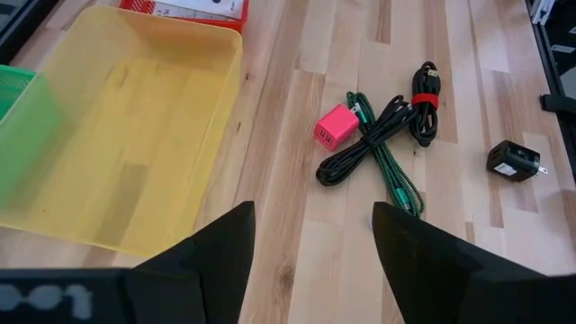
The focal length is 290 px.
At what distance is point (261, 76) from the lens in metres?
0.391

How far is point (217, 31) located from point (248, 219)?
0.306 metres

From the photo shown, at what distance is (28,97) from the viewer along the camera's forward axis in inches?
11.08

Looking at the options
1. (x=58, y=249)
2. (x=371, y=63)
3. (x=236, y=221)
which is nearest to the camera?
(x=236, y=221)

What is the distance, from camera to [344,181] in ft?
1.096

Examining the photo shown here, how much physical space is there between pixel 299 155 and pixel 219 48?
6.54 inches

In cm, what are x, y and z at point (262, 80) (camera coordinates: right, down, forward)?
(-3.6, -11.2, 38.8)

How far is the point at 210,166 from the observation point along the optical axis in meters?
0.324

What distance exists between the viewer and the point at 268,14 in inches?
17.47

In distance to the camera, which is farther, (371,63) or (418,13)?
(418,13)

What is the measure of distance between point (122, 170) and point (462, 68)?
1.548 feet

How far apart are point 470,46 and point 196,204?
459mm

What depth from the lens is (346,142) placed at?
0.355 meters

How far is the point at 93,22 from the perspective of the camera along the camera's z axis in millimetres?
335

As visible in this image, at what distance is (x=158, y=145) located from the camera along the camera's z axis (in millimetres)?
337

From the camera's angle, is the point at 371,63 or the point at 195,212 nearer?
the point at 195,212

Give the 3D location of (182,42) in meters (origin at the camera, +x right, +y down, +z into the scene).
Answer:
(-0.134, -0.153, 0.362)
